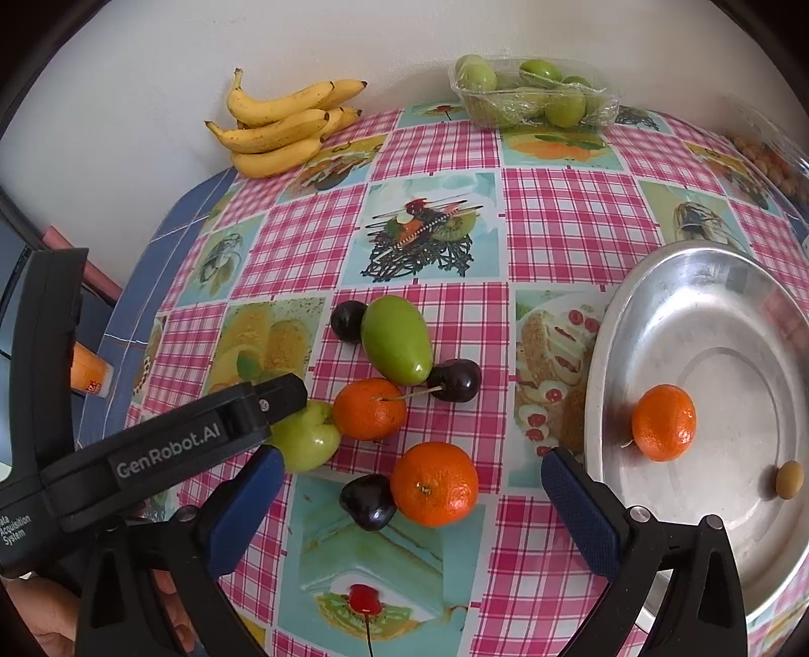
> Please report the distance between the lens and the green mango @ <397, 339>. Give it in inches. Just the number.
6.0
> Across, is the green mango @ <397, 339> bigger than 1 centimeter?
yes
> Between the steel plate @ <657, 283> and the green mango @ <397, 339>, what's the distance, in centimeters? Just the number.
15.1
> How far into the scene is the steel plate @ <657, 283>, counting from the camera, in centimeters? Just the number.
13.0
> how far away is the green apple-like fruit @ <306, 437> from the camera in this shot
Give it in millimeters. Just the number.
146
